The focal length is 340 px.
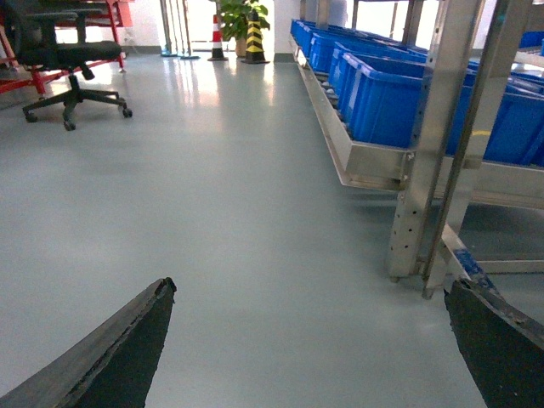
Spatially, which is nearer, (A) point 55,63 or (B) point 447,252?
(B) point 447,252

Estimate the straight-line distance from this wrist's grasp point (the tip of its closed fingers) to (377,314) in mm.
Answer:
800

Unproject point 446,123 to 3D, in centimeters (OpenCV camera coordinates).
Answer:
(34.3, -17.9, 68.9)

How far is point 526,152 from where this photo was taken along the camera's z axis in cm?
83.8

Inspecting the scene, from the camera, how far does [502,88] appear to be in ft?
1.962

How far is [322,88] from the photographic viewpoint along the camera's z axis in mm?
1260

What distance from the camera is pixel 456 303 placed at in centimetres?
9.5

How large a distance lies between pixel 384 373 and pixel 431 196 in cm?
39.9

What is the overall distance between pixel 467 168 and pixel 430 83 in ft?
0.600

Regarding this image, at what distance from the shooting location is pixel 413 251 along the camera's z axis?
86.3cm

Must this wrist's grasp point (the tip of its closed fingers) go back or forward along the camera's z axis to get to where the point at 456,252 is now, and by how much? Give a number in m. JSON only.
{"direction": "forward", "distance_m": 0.617}

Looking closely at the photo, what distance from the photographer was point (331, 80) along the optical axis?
1361 millimetres

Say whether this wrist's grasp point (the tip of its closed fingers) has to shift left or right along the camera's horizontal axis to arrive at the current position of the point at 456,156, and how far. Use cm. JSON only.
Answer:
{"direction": "right", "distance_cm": 35.3}

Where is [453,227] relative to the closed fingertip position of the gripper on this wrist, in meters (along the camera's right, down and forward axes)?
(0.379, 0.011, 0.649)

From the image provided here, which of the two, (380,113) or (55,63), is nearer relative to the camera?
(380,113)

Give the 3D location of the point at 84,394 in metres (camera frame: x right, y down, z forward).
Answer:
(-0.037, 0.035, 0.065)

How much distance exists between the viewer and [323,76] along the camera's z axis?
5.006 ft

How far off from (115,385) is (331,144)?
3.278ft

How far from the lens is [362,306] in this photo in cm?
85.3

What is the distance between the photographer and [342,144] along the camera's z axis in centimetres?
84.9

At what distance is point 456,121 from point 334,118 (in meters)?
0.317

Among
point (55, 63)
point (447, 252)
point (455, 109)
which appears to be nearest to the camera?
point (455, 109)

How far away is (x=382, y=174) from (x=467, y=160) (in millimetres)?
186

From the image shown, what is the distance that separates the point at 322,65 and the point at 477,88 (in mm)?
1091

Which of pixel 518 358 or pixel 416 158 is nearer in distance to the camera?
pixel 518 358

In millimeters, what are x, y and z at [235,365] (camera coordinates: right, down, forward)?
(-88, 321, 711)

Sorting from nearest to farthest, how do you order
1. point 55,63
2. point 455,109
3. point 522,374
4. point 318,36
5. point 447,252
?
point 522,374, point 455,109, point 447,252, point 318,36, point 55,63
